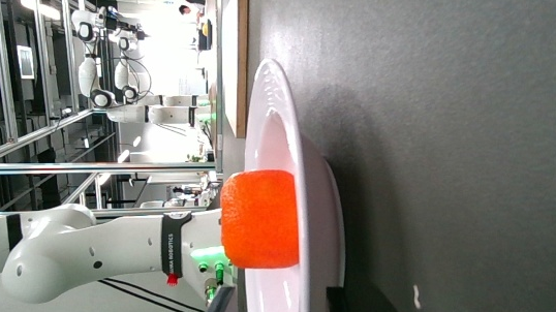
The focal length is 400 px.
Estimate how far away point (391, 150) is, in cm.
15.6
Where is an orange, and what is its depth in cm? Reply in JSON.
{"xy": [261, 219], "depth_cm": 22.6}
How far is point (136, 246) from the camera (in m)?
0.737
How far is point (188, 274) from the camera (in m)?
0.766
